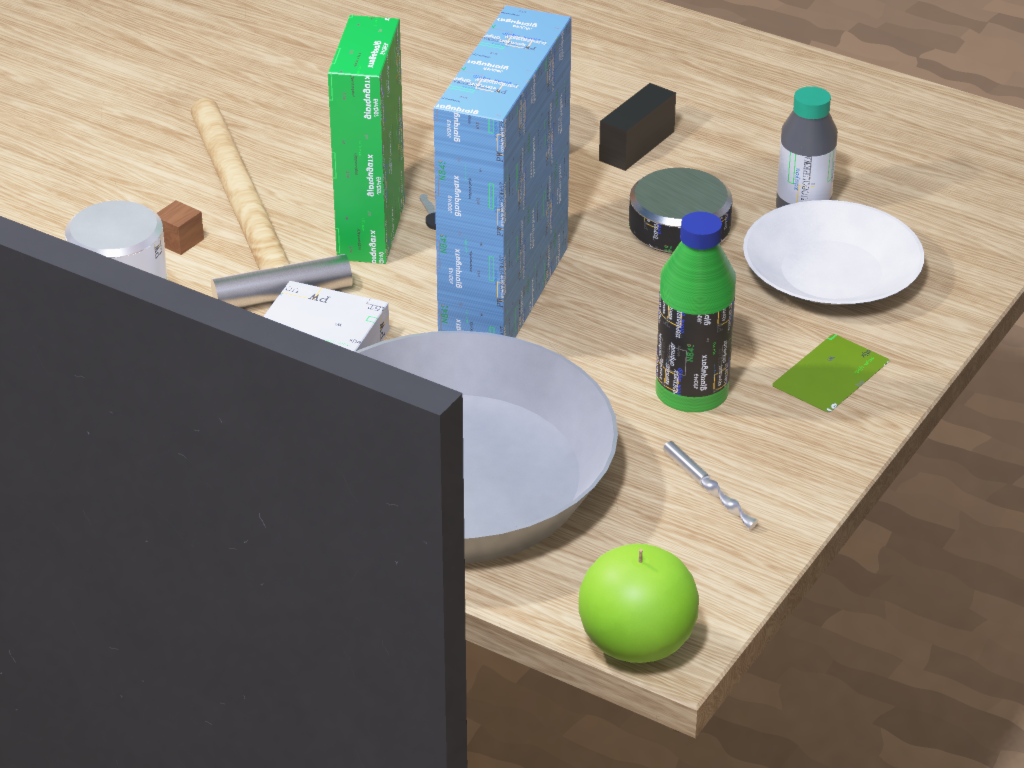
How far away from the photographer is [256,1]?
2.471m

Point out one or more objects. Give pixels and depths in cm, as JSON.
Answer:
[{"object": "can", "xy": [672, 201], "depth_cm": 214.3}, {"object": "box", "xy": [503, 173], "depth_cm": 192.6}]

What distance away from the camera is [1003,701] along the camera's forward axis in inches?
104.72

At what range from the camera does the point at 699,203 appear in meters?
2.141

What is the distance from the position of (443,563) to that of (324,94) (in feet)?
3.684

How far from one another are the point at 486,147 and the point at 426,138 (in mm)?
373

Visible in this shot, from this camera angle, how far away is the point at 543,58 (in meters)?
1.966

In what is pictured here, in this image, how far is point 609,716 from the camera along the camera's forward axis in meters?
2.642

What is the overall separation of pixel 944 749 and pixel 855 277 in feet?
2.254

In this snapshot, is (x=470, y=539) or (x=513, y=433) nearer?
(x=470, y=539)

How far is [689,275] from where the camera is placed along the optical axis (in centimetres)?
191.2

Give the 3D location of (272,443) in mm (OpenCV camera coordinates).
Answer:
(-120, 30, 1301)

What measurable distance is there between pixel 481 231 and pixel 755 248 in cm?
27.1

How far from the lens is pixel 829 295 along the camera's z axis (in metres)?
2.093

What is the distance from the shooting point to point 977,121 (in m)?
2.306

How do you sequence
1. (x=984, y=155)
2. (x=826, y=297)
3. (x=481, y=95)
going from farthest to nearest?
(x=984, y=155) → (x=826, y=297) → (x=481, y=95)

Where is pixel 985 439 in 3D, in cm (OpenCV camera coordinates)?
(54.4, 6.4, 299.3)

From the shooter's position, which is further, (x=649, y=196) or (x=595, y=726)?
(x=595, y=726)
